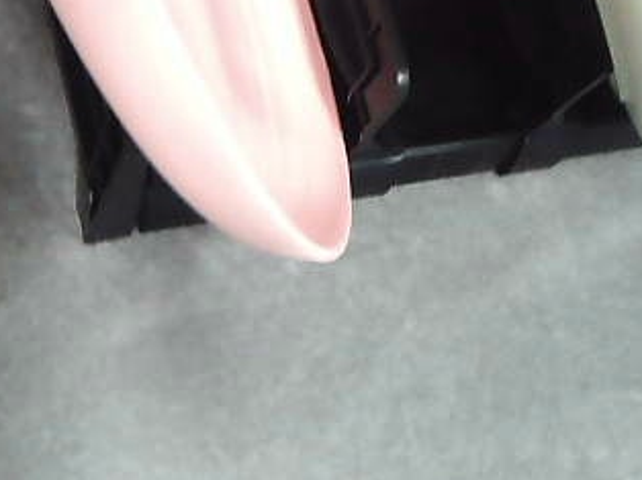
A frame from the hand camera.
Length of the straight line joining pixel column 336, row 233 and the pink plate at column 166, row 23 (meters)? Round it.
0.10

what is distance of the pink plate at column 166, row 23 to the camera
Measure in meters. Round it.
0.16

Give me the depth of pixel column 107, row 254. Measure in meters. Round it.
0.31

